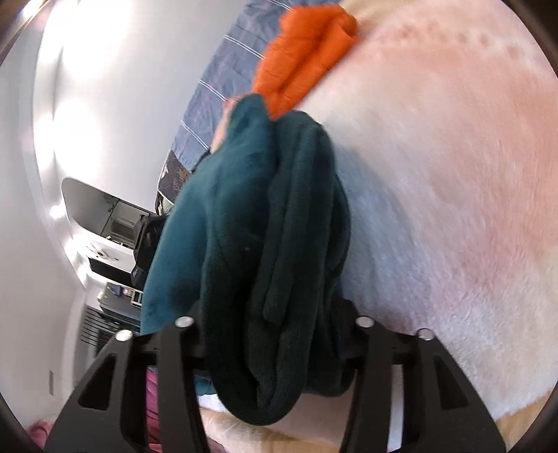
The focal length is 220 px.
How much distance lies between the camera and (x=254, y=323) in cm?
8.2

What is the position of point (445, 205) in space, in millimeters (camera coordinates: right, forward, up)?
(93, 93, 14)

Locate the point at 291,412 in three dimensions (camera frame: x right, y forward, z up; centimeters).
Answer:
(1.0, 13.1, -15.1)

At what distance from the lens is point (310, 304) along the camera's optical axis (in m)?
0.085

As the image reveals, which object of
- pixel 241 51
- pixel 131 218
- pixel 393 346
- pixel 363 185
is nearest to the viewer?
pixel 393 346

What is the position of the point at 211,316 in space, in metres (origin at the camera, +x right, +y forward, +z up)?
(-0.027, 0.079, -0.035)

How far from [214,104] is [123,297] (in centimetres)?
387.0

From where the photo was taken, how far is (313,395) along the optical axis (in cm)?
12.4

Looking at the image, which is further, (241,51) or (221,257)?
(241,51)

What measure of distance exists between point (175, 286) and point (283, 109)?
1.077 feet

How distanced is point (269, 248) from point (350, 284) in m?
0.078

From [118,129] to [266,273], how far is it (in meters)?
1.875

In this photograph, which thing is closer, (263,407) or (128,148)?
(263,407)

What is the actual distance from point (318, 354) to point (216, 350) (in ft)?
0.150

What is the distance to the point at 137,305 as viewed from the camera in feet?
10.610

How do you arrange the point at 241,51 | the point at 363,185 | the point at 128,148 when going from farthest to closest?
the point at 128,148, the point at 241,51, the point at 363,185

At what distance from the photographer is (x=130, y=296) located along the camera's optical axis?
10.534 feet

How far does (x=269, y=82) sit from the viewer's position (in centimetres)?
29.6

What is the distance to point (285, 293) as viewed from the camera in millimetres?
84

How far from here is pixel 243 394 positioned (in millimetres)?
73

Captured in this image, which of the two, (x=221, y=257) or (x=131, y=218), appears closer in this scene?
(x=221, y=257)

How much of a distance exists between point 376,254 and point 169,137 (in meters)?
1.619

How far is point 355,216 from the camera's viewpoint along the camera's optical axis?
15.4 centimetres
